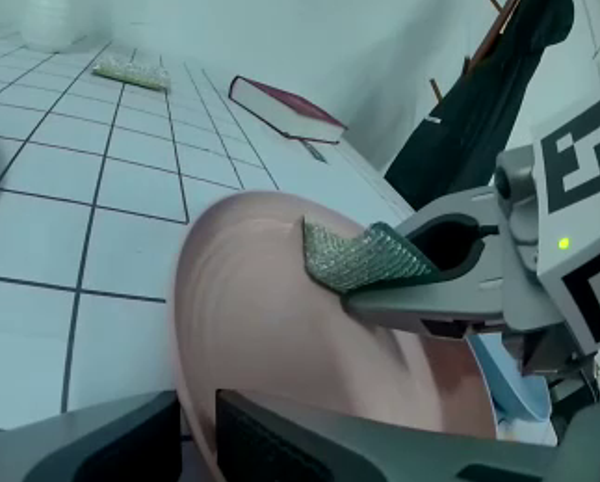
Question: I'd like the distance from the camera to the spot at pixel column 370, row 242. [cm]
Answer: Close to 17.0cm.

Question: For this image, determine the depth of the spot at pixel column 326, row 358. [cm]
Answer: Close to 16.5cm.

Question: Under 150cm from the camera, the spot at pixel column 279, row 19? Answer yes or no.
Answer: yes

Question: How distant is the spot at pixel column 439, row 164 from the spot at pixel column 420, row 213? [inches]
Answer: Estimated: 29.5in.

